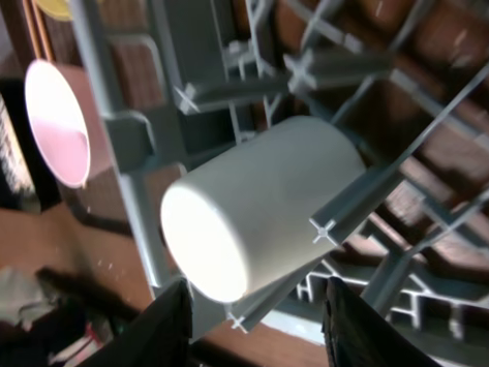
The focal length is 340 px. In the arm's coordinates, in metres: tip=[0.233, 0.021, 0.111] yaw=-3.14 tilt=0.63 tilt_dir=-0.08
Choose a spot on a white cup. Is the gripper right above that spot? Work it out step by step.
White cup: at (241, 205)
Going straight down, the gripper lands at: (383, 180)
Offset right in the picture ≈ -0.029 m
Offset up in the picture ≈ 0.012 m, ignoring height (the point only appears below the landing spot because of the viewpoint)
Picture right, in the arm's axes = (cos(yaw), sin(yaw)) = (cos(-3.14), sin(-3.14)) = (-1.000, -0.002)
Picture up, in the arm's axes = (-sin(yaw), cos(yaw)) = (0.002, -1.000)
Move = offset right × picture right + offset up × picture up = -0.029 × (-1.000, -0.002) + 0.012 × (0.002, -1.000) = (0.029, -0.012) m
Target = tip + move = (0.233, 0.021) + (0.029, -0.012) = (0.262, 0.009) m
Distance to move = √(0.029² + (-0.012)²) = 0.031 m
Lined up (within 0.02 m)? 0.031 ≥ 0.02, so no
